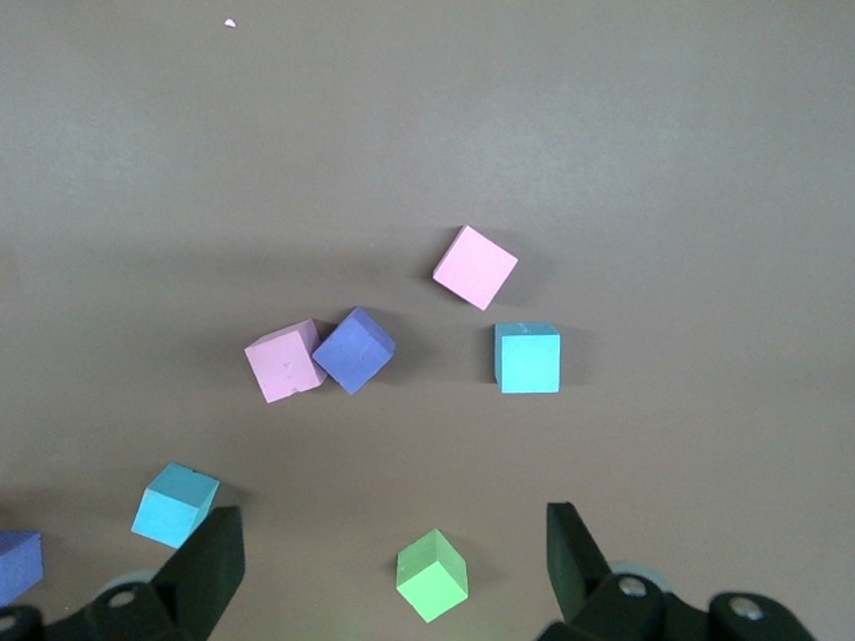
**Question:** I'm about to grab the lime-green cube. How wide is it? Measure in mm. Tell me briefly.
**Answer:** The width across the lime-green cube works out to 82 millimeters.

